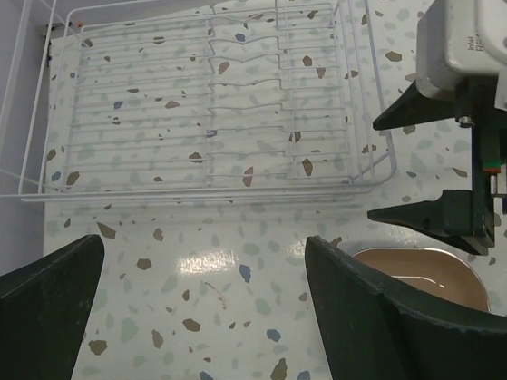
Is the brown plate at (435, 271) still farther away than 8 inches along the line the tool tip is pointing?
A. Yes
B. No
B
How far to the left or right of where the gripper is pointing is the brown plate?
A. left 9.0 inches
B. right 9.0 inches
B
